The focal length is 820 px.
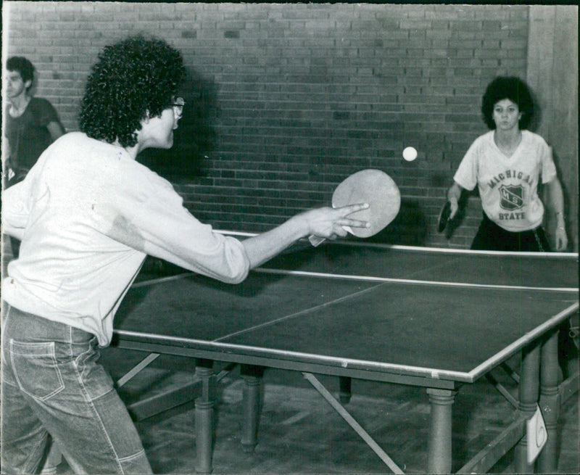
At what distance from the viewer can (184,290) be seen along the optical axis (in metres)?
3.58

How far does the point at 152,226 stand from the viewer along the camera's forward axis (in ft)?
6.65

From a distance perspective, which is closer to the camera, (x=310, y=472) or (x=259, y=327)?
(x=259, y=327)

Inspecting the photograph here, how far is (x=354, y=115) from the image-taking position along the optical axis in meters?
7.42

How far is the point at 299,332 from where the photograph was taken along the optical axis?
2771 millimetres

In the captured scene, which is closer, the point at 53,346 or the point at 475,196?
the point at 53,346

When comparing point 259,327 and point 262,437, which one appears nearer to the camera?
point 259,327

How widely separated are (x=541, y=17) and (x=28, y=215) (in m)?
5.45

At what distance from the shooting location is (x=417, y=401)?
488cm

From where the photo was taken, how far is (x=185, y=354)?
2641 millimetres

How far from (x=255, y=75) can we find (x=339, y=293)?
4.59m

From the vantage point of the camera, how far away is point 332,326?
2.87 metres

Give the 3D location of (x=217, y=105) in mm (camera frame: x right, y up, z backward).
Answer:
(-703, 1286, -7973)

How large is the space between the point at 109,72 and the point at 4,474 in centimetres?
116

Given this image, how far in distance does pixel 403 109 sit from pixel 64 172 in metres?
5.48

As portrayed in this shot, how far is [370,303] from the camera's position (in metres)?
3.29

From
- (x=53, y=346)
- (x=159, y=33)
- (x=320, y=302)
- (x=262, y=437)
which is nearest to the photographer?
(x=53, y=346)

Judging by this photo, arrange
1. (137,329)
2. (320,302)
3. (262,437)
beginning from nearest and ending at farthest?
(137,329) → (320,302) → (262,437)

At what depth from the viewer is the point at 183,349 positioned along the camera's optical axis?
104 inches

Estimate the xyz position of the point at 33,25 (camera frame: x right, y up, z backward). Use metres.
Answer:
(-2.68, 2.22, -8.56)

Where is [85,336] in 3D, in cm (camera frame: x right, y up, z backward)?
(-52, -25, -208)

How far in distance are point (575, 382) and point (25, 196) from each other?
277 centimetres

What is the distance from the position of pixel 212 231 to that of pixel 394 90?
17.6 feet
